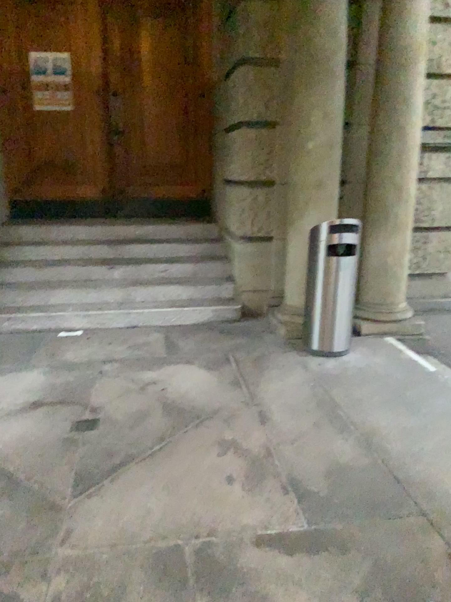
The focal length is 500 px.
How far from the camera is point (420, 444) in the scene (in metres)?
2.67

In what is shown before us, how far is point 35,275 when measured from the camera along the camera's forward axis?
4.91 m

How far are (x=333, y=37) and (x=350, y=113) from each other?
613mm

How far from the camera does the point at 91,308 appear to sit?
15.1 feet

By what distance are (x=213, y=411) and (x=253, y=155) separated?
248 centimetres

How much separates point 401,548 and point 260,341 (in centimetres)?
246

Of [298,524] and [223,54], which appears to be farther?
[223,54]

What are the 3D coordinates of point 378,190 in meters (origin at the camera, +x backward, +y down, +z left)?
(-4.20, -0.87, -1.29)

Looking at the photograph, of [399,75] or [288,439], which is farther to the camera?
[399,75]

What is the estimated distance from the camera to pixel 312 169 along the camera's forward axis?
401 cm

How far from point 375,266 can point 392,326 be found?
0.57 m

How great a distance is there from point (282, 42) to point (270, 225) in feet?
4.92

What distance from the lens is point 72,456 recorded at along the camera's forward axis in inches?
99.8

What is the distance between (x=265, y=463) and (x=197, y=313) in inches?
92.2

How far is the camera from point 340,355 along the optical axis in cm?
392

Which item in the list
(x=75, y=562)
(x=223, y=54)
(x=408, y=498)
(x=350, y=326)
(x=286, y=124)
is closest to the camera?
(x=75, y=562)

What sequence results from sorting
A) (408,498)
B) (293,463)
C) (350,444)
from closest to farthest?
(408,498) → (293,463) → (350,444)

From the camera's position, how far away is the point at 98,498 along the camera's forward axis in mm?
2217

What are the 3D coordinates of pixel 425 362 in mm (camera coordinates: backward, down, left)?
(-3893, 529, -1566)

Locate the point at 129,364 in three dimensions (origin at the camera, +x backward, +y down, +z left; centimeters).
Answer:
(-373, 52, 71)

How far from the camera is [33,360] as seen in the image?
382 centimetres

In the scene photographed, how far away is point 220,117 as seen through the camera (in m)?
4.84

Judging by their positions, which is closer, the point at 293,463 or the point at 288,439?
the point at 293,463
